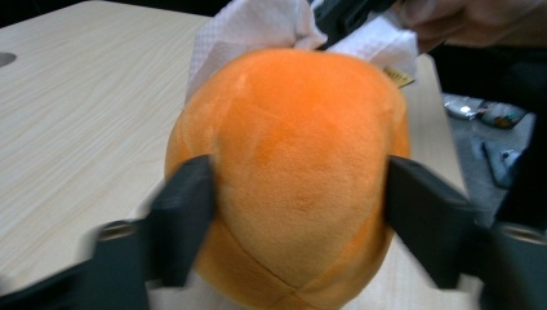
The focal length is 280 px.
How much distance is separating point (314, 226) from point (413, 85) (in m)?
0.321

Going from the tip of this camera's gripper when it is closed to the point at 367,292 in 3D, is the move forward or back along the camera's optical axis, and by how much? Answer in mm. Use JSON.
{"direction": "forward", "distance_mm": 45}

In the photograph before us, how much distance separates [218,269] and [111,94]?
27.1 cm

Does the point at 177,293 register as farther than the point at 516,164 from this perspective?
No

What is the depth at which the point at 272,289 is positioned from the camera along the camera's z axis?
0.268ft

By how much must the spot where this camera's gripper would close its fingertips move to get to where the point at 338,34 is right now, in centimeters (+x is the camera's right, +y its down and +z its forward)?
(2.3, -6.8, 2.7)

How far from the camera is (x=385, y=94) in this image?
91 millimetres

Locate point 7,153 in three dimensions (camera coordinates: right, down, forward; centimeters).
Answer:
(-21.4, -0.2, 22.3)

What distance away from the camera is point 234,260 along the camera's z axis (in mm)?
84

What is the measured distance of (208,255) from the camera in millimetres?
88

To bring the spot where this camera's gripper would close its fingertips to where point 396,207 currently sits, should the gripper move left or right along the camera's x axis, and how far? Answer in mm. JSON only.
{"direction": "right", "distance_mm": 28}

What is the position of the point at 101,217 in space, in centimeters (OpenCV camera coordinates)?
(-11.5, 4.2, 18.6)

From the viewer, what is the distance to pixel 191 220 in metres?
0.068

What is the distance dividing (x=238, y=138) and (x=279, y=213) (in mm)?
25

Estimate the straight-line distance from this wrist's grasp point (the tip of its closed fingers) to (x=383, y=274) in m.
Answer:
0.100

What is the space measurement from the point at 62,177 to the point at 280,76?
0.675 ft

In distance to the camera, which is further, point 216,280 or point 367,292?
point 367,292

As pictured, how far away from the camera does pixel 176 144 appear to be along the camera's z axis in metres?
0.096

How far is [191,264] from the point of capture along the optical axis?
0.070m

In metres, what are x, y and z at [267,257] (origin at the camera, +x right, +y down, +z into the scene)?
(-0.002, 0.029, 0.079)

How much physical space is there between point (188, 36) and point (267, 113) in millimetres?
383

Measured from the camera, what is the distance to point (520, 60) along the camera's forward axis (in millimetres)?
311

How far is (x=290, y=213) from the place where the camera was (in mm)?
78

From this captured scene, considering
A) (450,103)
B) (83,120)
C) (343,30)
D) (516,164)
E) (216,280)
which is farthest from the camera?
(450,103)

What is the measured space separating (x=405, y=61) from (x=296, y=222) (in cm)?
10.3

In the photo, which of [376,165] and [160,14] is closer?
[376,165]

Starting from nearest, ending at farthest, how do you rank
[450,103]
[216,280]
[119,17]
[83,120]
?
[216,280], [83,120], [119,17], [450,103]
